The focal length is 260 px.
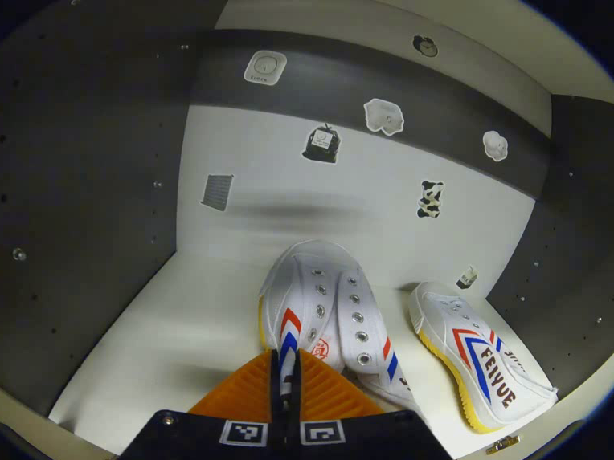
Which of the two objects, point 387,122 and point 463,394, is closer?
point 463,394

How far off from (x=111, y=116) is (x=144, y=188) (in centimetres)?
8.5

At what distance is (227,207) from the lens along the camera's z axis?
0.259 meters

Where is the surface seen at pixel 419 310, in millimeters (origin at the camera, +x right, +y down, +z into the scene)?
(118, 92, 235)

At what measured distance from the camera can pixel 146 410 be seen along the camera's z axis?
9.5 cm

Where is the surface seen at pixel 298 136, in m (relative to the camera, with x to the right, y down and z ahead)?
(-0.007, -0.100, 0.228)

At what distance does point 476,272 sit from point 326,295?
0.265 m

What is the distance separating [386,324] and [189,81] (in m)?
0.344

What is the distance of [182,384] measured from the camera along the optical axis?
12.7 centimetres

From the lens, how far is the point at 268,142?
0.230 metres

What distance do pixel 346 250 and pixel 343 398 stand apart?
0.208 metres

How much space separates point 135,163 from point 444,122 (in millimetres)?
290

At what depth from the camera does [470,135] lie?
0.224m

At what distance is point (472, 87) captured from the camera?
19.8cm

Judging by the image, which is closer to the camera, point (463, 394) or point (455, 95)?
point (463, 394)

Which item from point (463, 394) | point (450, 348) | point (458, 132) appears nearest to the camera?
point (463, 394)

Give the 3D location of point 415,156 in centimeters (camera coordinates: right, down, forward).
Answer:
(11.1, -8.6, 23.6)

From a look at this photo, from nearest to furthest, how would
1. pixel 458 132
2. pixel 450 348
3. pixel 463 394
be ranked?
pixel 463 394 → pixel 450 348 → pixel 458 132

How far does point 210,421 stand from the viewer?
2.24 inches

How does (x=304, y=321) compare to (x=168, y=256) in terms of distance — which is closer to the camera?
(x=304, y=321)

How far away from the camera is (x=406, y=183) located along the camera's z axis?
249 mm

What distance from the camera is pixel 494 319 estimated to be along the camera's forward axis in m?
0.280

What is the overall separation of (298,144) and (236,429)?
241mm
